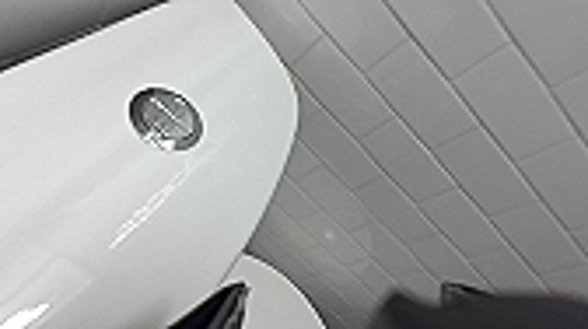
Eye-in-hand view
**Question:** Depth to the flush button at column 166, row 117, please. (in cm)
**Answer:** The flush button at column 166, row 117 is at a depth of 25.3 cm.

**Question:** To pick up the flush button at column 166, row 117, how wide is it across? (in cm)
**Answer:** The flush button at column 166, row 117 measures 5.6 cm across.

